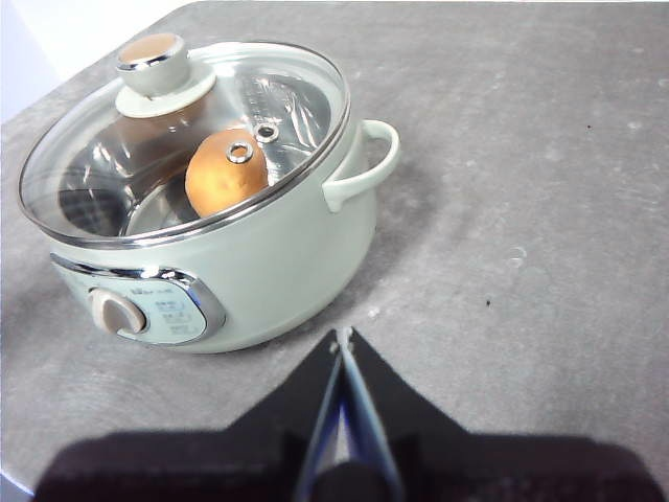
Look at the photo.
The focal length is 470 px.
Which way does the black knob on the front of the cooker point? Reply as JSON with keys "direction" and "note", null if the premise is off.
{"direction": null, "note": "the knob on the front is beige, not black"}
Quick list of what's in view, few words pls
electric pot, glass lid, round orange-brown item, gripper, grey surface
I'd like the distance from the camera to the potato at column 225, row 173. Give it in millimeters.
352
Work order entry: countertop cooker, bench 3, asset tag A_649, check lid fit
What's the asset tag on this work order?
The asset tag is A_649.
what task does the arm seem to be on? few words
probably handling the pot or its lid
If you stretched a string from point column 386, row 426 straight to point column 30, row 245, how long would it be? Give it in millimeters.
550
